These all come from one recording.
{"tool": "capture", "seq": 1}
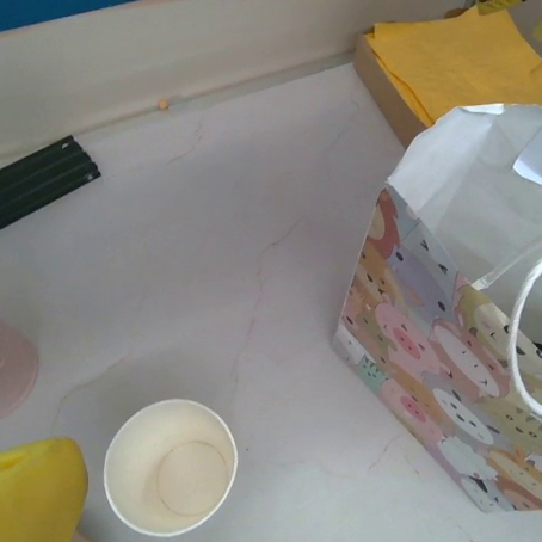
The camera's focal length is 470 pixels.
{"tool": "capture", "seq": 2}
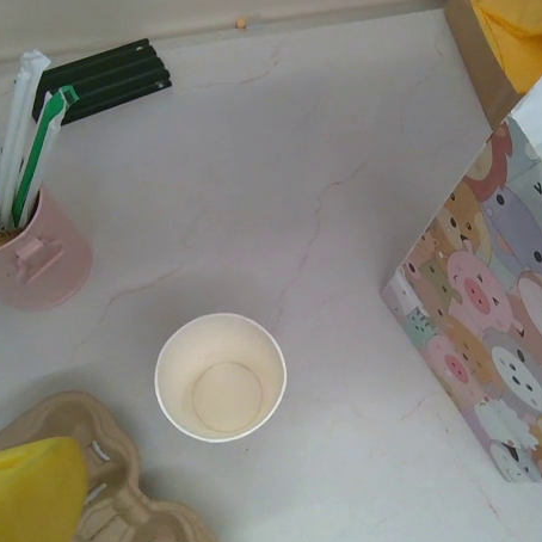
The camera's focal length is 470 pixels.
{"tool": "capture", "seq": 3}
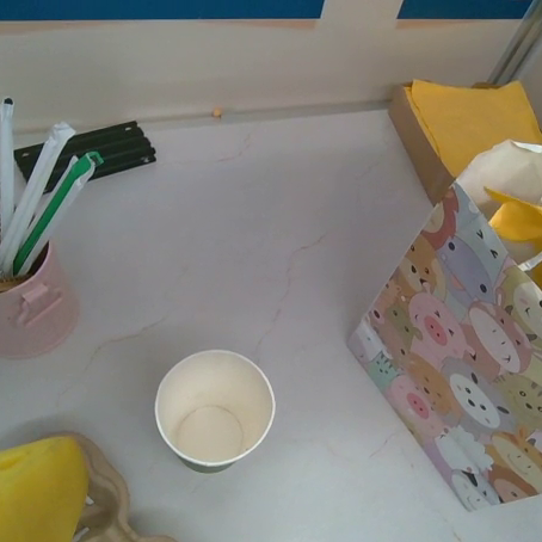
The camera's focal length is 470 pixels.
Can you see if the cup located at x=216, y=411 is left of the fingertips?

yes

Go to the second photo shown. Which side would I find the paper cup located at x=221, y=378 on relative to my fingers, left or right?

left

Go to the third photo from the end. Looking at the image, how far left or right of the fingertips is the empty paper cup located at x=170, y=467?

5.0 inches left

